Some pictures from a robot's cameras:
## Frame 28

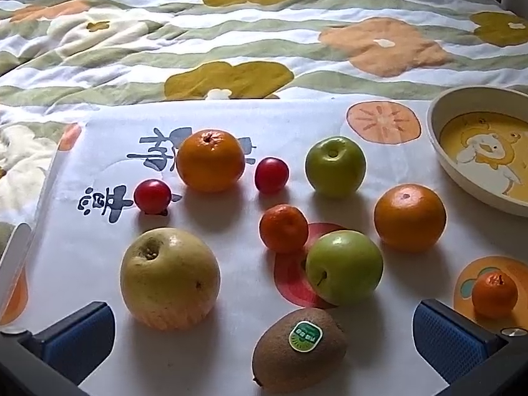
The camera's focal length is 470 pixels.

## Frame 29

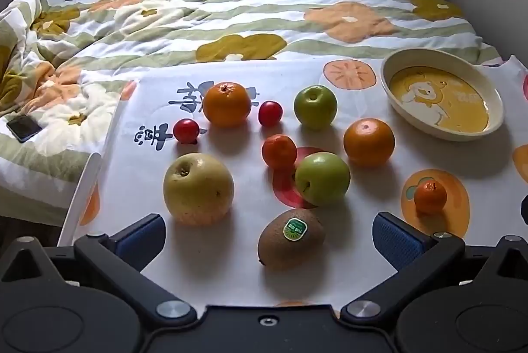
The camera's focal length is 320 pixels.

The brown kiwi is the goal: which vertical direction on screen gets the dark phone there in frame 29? Down
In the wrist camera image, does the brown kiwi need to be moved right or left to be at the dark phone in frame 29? Left
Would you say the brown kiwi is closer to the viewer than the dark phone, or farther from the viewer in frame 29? Closer
